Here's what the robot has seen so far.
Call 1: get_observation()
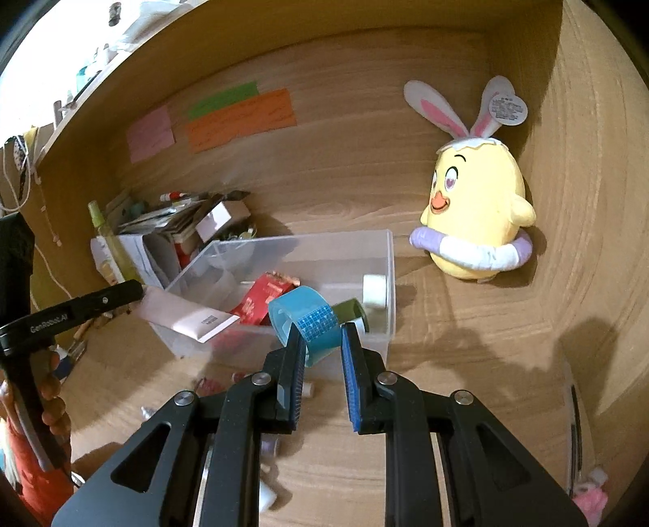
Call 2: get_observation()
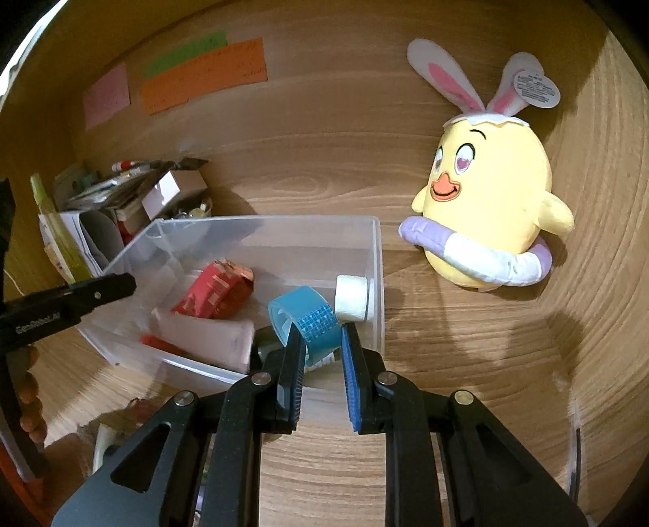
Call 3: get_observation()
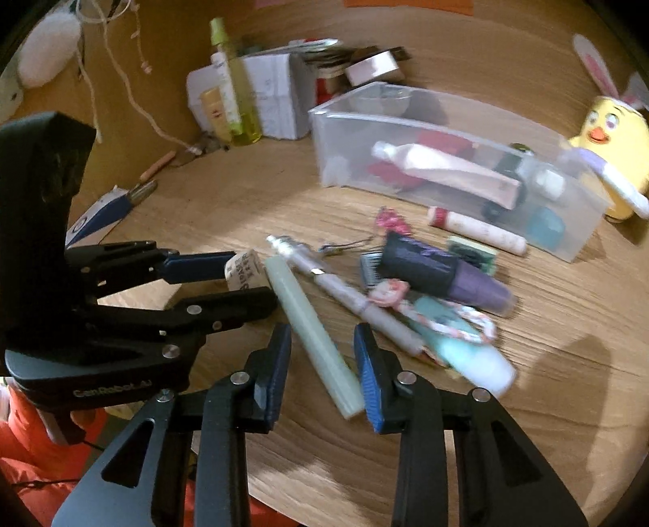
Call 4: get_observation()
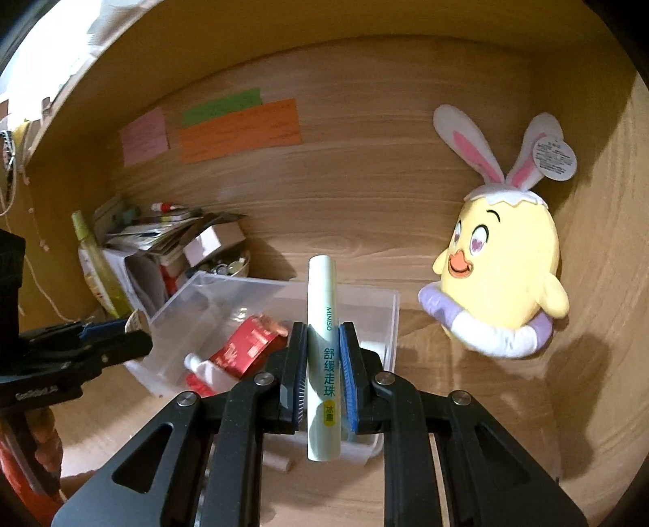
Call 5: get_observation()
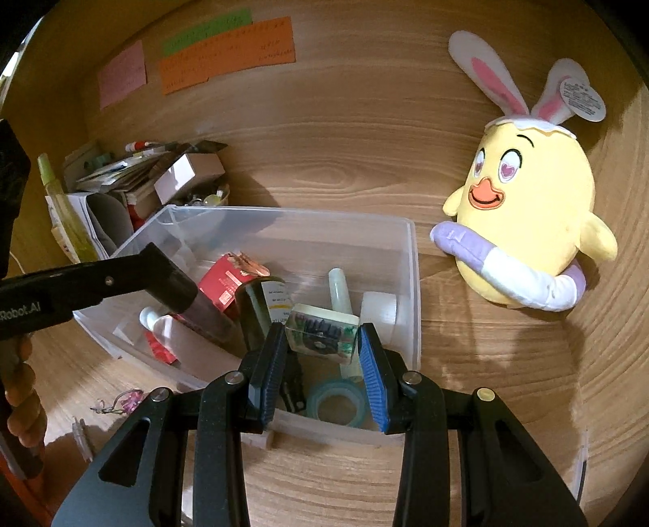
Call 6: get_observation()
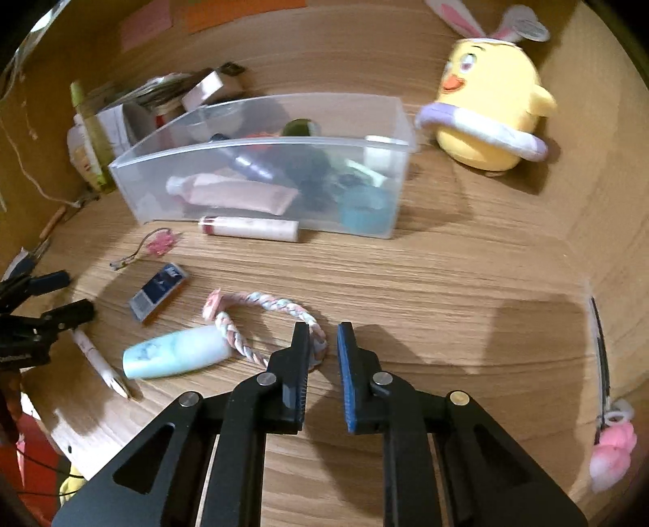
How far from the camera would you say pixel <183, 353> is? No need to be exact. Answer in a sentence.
Pixel <183, 353> sits 4 inches from the camera.

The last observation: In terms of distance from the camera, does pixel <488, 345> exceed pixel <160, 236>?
Nope

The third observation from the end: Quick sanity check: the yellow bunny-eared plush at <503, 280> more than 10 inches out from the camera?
Nope

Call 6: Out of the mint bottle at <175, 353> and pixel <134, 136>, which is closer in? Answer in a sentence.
Between the mint bottle at <175, 353> and pixel <134, 136>, the lens is nearest to the mint bottle at <175, 353>.

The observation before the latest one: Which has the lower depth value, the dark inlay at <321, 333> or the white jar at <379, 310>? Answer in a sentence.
Of the two, the dark inlay at <321, 333> and the white jar at <379, 310>, the one nearest the camera is the dark inlay.

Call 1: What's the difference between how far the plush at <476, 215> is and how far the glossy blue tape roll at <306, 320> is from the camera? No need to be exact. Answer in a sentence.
The camera's distance to the plush at <476, 215> is greater than its distance to the glossy blue tape roll at <306, 320> by 4 inches.

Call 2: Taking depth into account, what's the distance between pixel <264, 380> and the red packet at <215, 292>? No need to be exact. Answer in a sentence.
The red packet at <215, 292> lies at a distance from pixel <264, 380> of about 7 inches.

